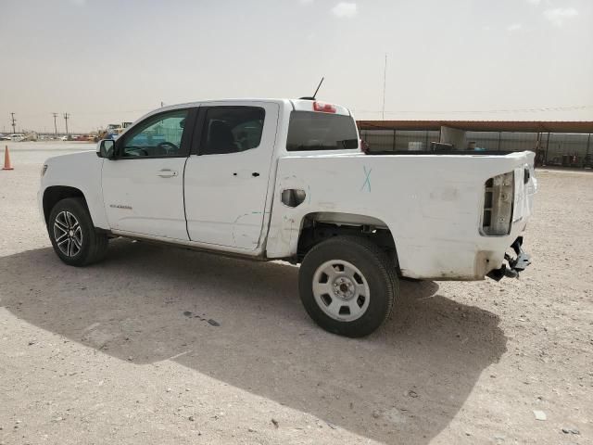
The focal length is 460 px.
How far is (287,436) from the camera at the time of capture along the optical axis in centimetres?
251

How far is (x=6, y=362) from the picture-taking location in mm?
3213

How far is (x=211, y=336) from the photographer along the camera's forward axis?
373 centimetres

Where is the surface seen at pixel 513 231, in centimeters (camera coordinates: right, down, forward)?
(155, 6, 326)

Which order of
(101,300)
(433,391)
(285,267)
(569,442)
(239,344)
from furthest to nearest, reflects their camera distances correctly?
1. (285,267)
2. (101,300)
3. (239,344)
4. (433,391)
5. (569,442)

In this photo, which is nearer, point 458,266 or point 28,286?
point 458,266

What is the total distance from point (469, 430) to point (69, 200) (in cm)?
480

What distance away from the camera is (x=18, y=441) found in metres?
2.41

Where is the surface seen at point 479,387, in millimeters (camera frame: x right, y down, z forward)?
(1212, 1095, 3037)

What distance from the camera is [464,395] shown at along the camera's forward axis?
295 cm

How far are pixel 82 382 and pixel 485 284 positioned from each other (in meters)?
4.08

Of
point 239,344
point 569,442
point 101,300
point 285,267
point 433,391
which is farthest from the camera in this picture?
point 285,267

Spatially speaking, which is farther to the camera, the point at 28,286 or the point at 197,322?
the point at 28,286

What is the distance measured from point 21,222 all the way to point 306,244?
6.20 metres

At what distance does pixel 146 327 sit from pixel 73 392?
3.27 ft

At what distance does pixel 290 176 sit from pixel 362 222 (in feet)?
2.35

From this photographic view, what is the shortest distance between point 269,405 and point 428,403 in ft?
3.25

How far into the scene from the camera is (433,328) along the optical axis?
13.1 ft

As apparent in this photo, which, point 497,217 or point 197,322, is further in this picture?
point 197,322

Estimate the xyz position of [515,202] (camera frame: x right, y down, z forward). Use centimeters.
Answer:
(151, -14, 316)

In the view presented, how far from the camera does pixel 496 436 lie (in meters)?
2.54

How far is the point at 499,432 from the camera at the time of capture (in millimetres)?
2574

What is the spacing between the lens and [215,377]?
310cm
